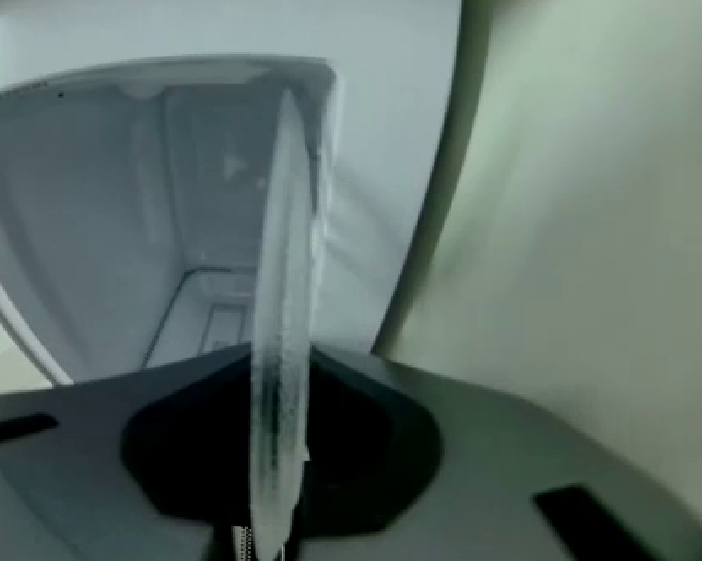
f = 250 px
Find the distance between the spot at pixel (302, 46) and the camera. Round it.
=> About 6 centimeters
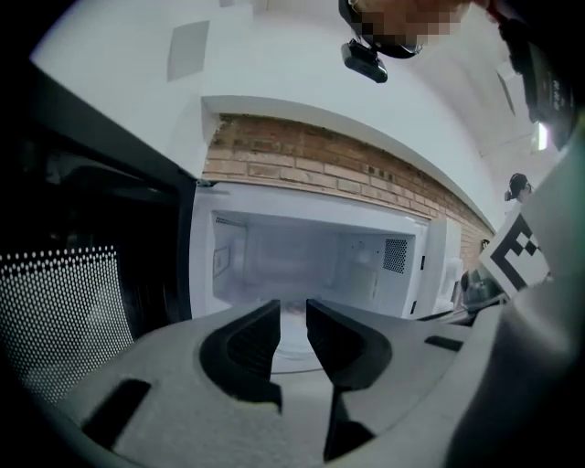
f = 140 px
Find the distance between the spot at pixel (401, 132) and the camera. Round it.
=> About 44 centimeters
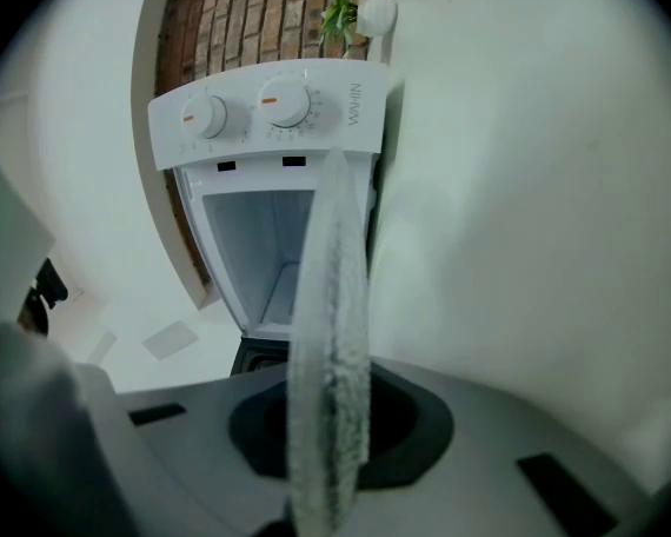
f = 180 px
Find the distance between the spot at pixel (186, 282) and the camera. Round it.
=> About 61 centimeters
